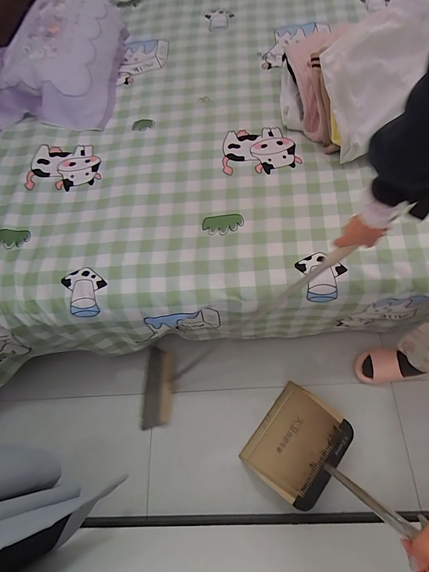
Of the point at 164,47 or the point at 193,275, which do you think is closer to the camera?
the point at 193,275

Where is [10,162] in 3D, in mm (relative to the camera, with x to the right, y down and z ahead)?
(-634, -386, 1011)

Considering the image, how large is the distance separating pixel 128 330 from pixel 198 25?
1274mm

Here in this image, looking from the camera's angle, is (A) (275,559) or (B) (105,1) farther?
(B) (105,1)

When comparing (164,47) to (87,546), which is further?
(164,47)

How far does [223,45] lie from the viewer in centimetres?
119.1

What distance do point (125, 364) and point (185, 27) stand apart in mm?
1399

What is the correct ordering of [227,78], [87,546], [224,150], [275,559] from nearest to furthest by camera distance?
[275,559]
[87,546]
[224,150]
[227,78]

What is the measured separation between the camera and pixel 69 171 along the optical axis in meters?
0.99

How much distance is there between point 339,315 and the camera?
0.83 metres

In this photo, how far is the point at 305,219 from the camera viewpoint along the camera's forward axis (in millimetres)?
827

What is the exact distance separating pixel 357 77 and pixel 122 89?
0.79 meters

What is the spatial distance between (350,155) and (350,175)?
2.12 inches

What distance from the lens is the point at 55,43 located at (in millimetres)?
1077

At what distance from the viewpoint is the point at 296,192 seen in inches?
34.50

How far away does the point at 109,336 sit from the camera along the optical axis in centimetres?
93.0

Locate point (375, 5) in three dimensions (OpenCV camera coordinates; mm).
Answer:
(626, -1084, 1187)

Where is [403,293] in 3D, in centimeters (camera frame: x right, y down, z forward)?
(46.6, 1.8, 73.4)

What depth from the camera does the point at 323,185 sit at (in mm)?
867

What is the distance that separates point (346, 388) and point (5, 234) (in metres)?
1.13

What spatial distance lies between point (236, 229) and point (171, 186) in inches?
9.92

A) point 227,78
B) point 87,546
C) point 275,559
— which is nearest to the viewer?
point 275,559

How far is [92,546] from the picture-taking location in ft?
2.51
